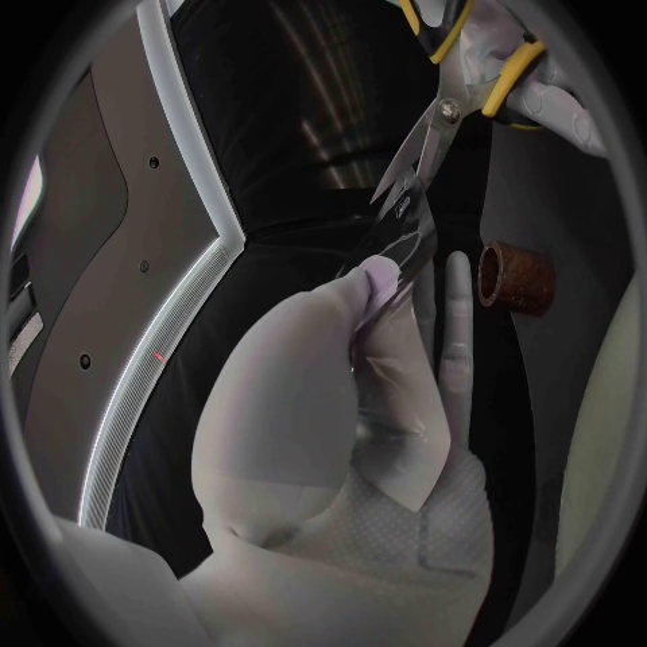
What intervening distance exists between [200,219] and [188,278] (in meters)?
0.324

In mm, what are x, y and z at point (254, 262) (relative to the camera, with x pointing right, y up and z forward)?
(-484, 329, 1172)

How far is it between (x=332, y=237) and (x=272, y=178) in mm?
454

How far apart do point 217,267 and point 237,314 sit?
0.470 m

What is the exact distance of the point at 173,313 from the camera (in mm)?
954

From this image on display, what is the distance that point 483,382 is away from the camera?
0.444m

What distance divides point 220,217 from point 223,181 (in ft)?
0.654

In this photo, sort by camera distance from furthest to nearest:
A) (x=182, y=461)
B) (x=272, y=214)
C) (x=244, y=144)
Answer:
(x=272, y=214)
(x=244, y=144)
(x=182, y=461)

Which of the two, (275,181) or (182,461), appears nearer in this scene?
(182,461)

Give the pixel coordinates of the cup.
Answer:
(519,276)

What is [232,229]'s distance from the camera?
114.8cm

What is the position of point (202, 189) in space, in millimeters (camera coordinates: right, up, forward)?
(-765, 668, 882)

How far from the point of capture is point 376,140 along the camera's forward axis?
2.173 feet

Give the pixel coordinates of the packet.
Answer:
(401, 260)

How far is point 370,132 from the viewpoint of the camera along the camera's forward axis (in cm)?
64.6

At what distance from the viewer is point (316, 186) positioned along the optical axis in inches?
35.92

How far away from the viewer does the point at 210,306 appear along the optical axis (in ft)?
3.496

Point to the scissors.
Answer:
(426, 139)

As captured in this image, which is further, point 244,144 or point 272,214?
point 272,214

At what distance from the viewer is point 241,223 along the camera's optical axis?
1.173 m
